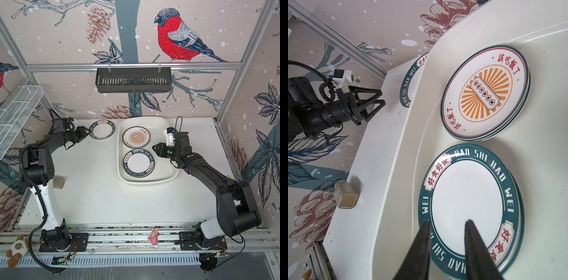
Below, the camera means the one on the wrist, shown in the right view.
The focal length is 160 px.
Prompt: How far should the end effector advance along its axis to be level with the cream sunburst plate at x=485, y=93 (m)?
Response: approximately 0.240 m

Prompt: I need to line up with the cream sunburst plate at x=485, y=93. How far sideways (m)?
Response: right: 0.072 m

